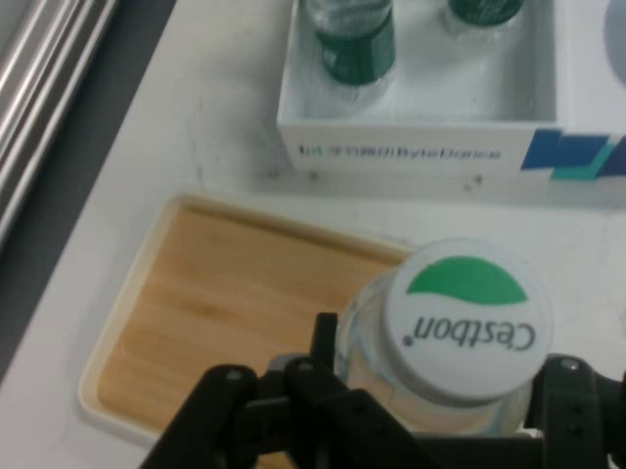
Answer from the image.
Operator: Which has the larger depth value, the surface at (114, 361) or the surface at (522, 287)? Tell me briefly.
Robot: The surface at (114, 361) is more distant.
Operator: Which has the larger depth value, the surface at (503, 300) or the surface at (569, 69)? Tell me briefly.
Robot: The surface at (569, 69) is more distant.
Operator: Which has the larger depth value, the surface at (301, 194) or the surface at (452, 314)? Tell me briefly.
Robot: The surface at (301, 194) is more distant.
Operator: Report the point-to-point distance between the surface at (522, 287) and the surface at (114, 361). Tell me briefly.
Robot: Best guess: 40.6cm.
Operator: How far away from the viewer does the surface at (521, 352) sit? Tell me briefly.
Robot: About 12.6cm.
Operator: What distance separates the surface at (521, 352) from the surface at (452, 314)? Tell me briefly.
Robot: Estimated: 1.6cm.
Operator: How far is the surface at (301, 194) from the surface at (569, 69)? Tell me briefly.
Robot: Straight line: 22.1cm.
